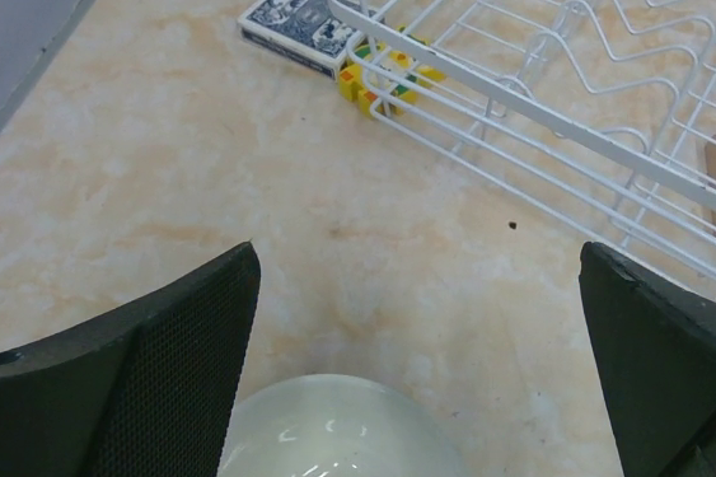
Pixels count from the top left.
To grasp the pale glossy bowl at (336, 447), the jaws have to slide left.
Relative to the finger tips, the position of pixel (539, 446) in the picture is lower.
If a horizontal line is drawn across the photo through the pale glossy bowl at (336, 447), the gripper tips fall above it.
